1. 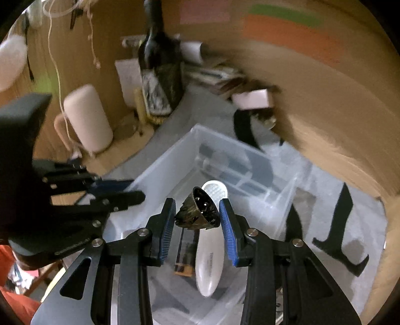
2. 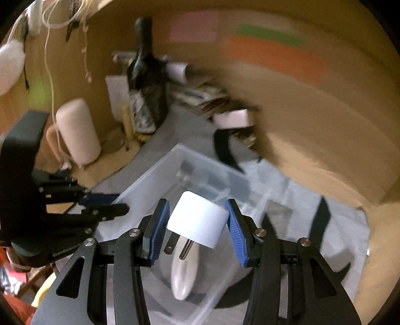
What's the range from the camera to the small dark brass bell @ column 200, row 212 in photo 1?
~10.5 cm
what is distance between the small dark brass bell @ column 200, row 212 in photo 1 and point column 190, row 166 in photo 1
~16.1 cm
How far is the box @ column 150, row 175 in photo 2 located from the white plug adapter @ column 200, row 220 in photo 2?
~13.8 cm
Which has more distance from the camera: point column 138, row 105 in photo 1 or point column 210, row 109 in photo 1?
point column 138, row 105 in photo 1
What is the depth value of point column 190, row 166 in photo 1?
~26.2 cm
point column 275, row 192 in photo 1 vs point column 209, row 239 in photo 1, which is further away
point column 275, row 192 in photo 1
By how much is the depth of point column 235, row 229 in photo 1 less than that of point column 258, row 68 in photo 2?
18.1 cm
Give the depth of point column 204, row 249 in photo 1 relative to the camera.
~15.9 cm
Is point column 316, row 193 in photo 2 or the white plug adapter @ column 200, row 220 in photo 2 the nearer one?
the white plug adapter @ column 200, row 220 in photo 2
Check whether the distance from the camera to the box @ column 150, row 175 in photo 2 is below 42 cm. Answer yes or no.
yes
